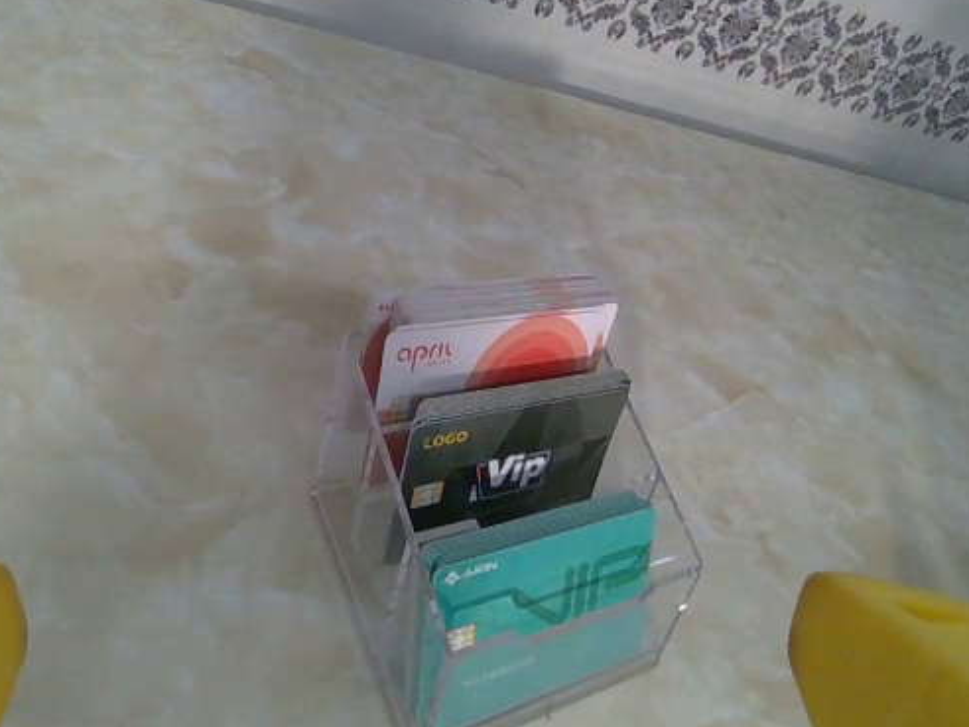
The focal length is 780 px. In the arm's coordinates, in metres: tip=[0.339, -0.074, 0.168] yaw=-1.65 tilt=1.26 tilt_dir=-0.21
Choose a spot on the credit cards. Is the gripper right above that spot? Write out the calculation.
Credit cards: at (503, 349)
Spot straight below the gripper: below the image
Offset right in the image ≈ 0.064 m
Offset up in the image ≈ 0.130 m
Image right, in the arm's axes = (cos(yaw), sin(yaw)) = (cos(-1.65), sin(-1.65)) = (-0.079, -0.997)
Image up, in the arm's axes = (-sin(yaw), cos(yaw)) = (0.997, -0.079)
Move = offset right · image right + offset up · image up = 0.064 · (-0.079, -0.997) + 0.130 · (0.997, -0.079) = (0.125, -0.074) m
Goal = tip + move = (0.339, -0.074) + (0.125, -0.074) = (0.464, -0.148) m
Length of the move = √(0.125² + (-0.074)²) = 0.145 m
Lined up (within 0.02 m)? 0.145 ≥ 0.02, so no
